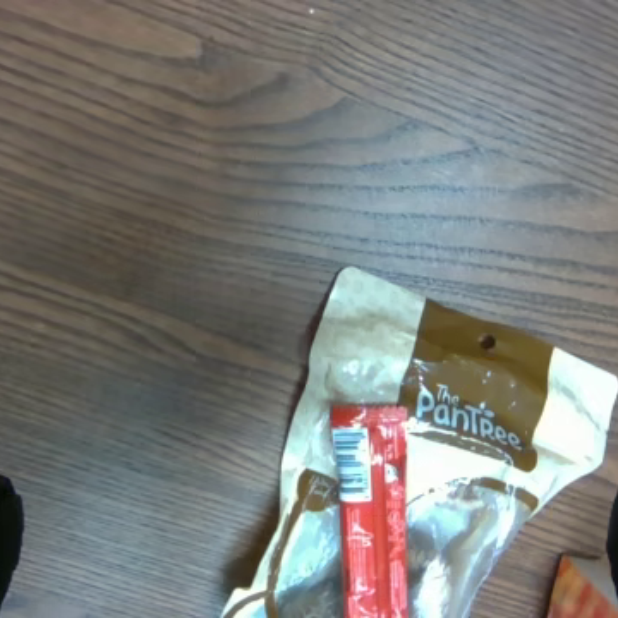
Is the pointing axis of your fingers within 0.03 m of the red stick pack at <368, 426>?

No.

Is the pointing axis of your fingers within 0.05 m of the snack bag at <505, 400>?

No.

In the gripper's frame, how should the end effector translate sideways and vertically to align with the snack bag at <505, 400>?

Right 4 in, down 3 in.

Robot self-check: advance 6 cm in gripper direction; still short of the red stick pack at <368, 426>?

Yes.

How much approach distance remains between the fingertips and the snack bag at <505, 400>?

6 in.

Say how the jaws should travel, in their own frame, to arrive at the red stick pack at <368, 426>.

Right 1 in, down 3 in, forward 5 in.

